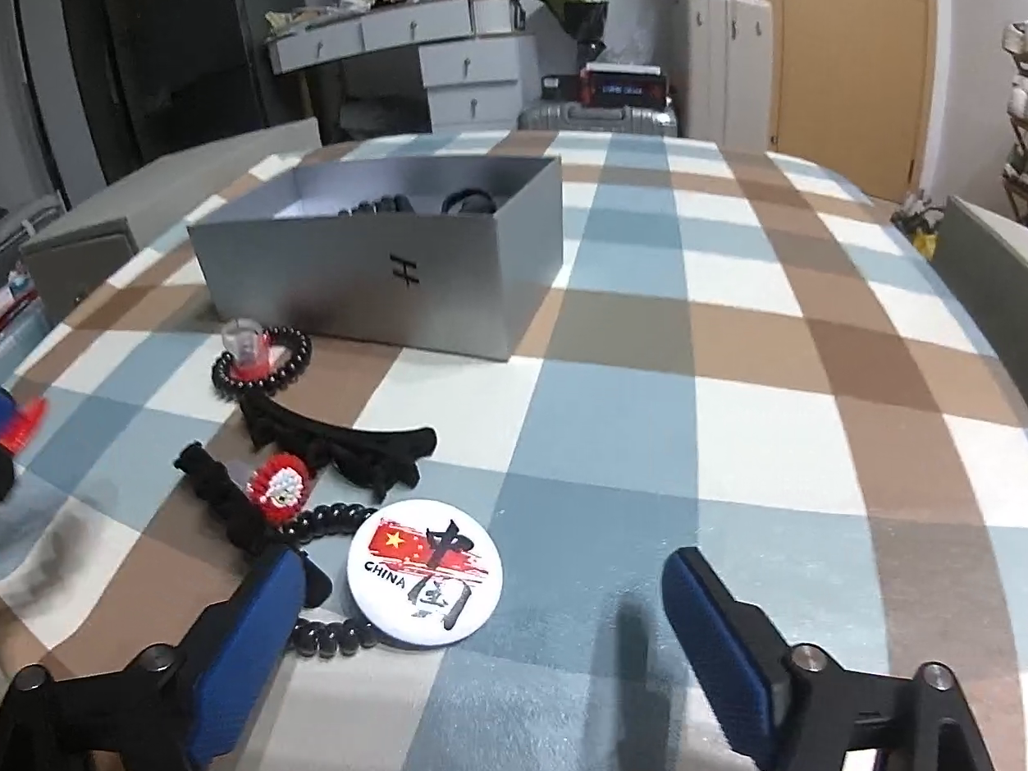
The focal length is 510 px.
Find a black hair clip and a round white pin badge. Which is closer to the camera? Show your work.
Black hair clip: pixel (373, 461), depth ~ 16.7 cm
Round white pin badge: pixel (423, 564), depth ~ 13.0 cm
Compare the depths: 13.0 < 16.7
Closer to the camera: round white pin badge
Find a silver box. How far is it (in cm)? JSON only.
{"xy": [423, 279], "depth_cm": 19.8}
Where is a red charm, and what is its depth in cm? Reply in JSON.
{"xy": [277, 487], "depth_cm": 15.0}
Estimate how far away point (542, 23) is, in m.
1.53
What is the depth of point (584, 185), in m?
0.39
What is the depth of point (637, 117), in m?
1.20
